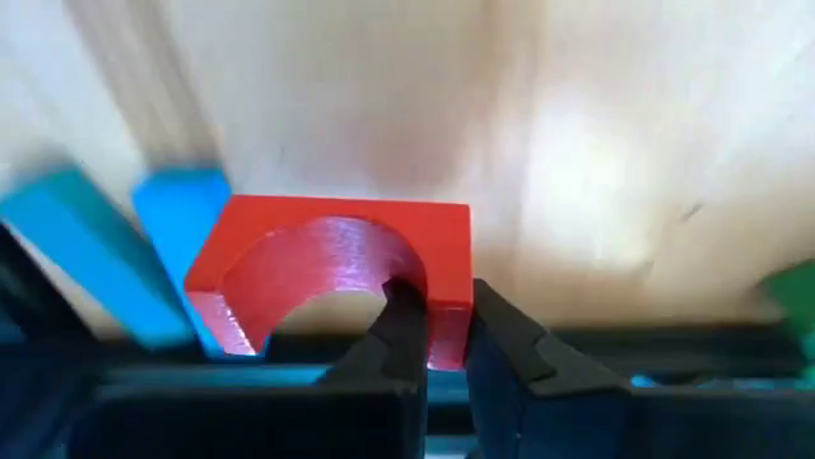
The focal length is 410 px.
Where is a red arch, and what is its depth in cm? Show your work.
Location: (445, 324)
Edges: (190, 266), (473, 288)
Span in the image = √((473 − 190)² + (288 − 266)²) = 284 px
True span ≈ 5.9 cm
Distance from the camera = focal length × true span ÷ span in the image = 410 × 5.9 ÷ 284 = 8.5 cm
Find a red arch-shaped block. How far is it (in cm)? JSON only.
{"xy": [333, 276], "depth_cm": 10.8}
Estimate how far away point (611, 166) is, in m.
0.12
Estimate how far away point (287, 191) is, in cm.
13.2
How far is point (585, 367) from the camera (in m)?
0.06
